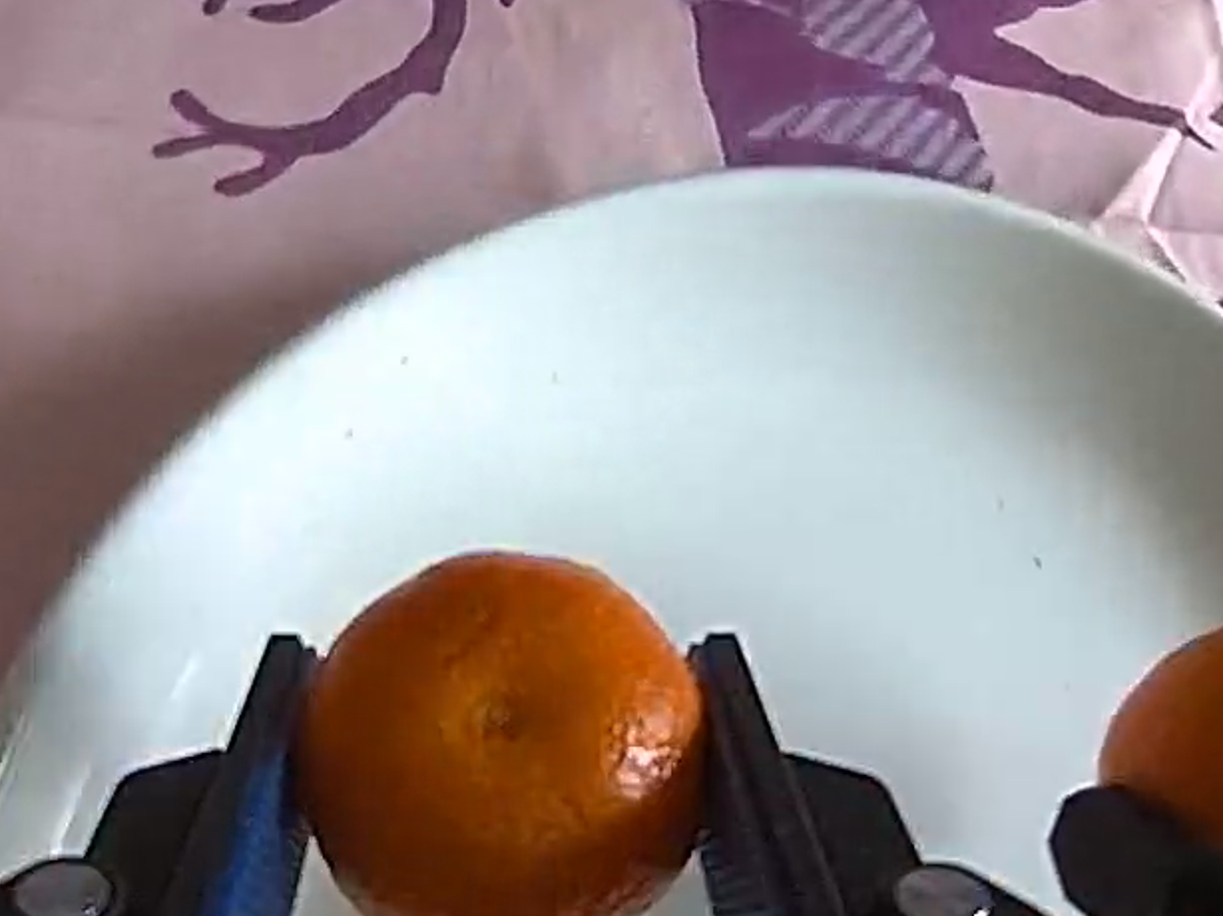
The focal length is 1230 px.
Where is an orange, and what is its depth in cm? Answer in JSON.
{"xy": [500, 721], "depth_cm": 9.8}
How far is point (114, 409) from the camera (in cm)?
17.6
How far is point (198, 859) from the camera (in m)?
0.084
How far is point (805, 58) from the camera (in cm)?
22.4
